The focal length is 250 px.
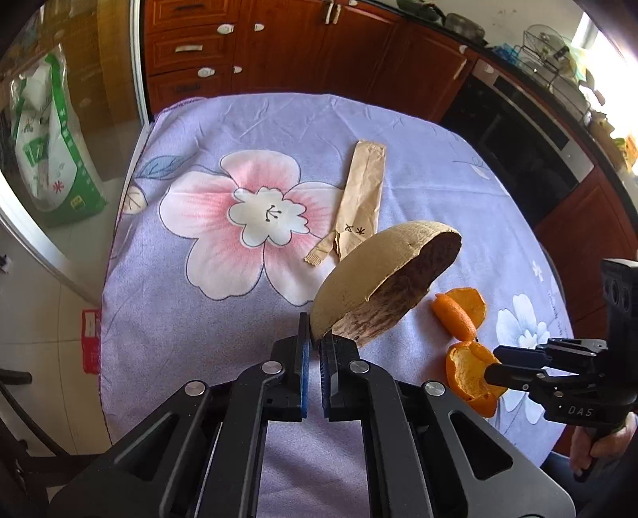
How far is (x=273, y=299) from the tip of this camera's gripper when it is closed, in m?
0.04

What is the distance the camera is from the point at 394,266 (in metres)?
0.08

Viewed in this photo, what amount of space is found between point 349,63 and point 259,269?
4.302 ft

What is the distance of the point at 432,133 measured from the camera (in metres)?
0.37

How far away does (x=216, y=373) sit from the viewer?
127mm

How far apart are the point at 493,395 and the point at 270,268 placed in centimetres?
20.0

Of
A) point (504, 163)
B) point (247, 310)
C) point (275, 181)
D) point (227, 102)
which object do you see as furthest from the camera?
point (504, 163)

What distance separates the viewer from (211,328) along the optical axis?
141 millimetres

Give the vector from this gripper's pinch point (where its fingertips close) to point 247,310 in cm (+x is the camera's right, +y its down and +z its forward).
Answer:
(-4.2, -0.2, 2.2)

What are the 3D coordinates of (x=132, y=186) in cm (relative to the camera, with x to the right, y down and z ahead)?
(-16.4, -6.7, 17.2)

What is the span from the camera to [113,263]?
0.454 feet

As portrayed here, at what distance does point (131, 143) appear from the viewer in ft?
2.55

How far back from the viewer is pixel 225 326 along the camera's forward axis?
0.472 ft

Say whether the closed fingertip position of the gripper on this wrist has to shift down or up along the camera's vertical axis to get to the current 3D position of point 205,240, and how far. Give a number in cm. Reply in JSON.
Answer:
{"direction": "up", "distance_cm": 4.9}

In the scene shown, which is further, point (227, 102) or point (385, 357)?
point (227, 102)

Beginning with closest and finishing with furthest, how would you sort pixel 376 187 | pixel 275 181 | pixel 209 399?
pixel 209 399 → pixel 275 181 → pixel 376 187

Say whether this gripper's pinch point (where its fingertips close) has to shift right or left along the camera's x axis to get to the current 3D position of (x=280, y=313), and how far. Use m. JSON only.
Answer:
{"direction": "left", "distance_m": 0.020}

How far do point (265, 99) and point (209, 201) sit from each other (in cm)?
21.6

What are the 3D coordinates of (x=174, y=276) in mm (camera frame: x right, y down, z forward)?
(-96, 12, 151)

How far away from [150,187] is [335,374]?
211 millimetres

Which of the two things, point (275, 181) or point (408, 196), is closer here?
point (275, 181)

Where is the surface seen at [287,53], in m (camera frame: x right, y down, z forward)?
(-0.116, -0.960, 0.837)

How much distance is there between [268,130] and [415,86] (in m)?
1.09

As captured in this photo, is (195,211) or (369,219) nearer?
(195,211)

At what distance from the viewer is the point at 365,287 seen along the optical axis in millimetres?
81

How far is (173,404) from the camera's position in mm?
52

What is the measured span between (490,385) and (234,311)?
7.93 inches
